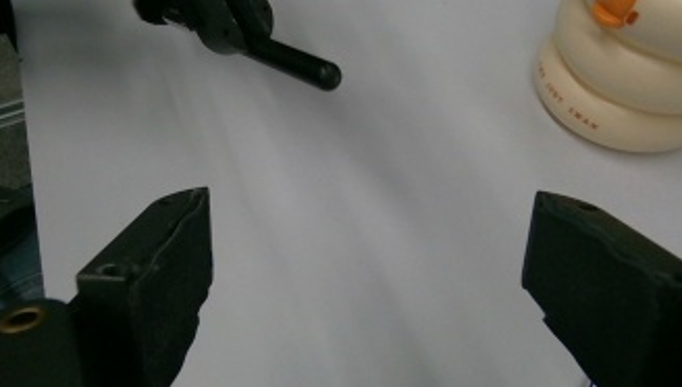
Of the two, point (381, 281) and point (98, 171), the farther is point (98, 171).
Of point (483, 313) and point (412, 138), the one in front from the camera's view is point (483, 313).
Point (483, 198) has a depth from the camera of 24.4 centimeters.
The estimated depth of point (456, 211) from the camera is 24.1 centimeters.
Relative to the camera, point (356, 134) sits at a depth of 26.8 centimeters.
